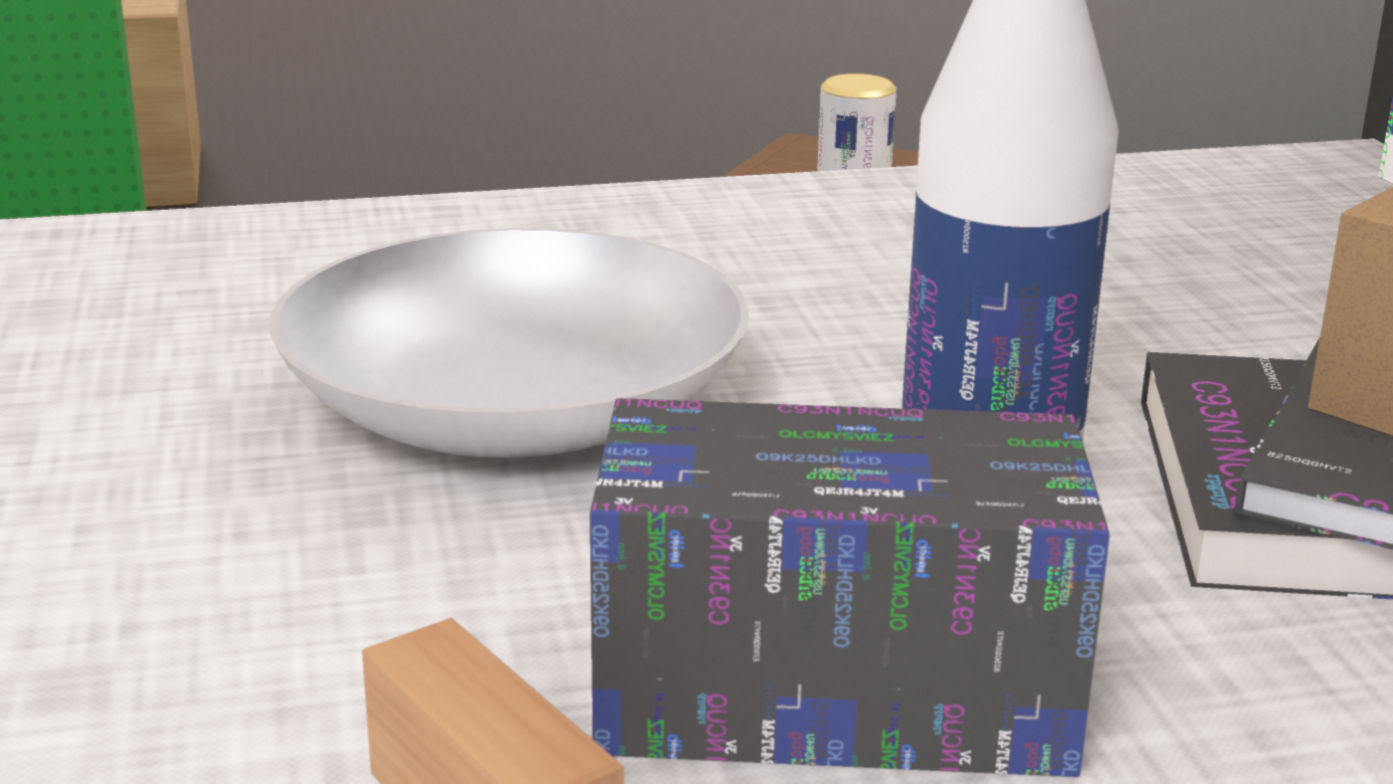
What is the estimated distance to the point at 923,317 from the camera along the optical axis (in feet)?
1.908

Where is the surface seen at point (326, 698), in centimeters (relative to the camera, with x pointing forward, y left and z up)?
(52.5, 10.5, -8.7)

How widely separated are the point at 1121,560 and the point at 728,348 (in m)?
0.154

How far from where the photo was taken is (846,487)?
48.3cm

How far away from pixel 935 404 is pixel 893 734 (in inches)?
5.13

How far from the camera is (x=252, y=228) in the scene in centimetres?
87.3

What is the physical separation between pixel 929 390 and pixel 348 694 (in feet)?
0.666

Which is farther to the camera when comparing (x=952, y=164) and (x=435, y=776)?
(x=952, y=164)

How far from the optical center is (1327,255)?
0.859 m

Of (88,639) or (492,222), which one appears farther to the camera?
(492,222)

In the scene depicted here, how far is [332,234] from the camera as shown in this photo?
867mm

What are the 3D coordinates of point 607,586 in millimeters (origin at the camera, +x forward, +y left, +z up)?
(478, 23, -50)

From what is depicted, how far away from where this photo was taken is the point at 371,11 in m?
4.390

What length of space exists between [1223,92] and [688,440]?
358.0 cm

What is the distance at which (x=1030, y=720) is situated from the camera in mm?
488

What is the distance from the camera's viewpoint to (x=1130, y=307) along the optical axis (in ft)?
2.617

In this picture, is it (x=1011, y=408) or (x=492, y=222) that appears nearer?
(x=1011, y=408)

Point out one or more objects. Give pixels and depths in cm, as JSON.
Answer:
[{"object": "bowl", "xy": [506, 336], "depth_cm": 74.4}]
